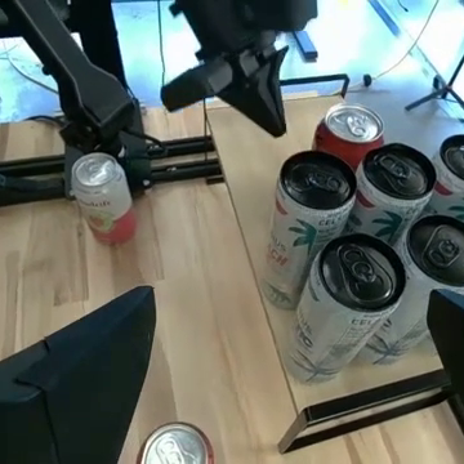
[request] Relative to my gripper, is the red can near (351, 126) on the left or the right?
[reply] right
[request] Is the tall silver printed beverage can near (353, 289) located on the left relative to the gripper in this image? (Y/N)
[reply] N
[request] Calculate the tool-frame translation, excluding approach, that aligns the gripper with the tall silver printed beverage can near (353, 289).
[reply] right: 1.7 inches / down: 2.4 inches
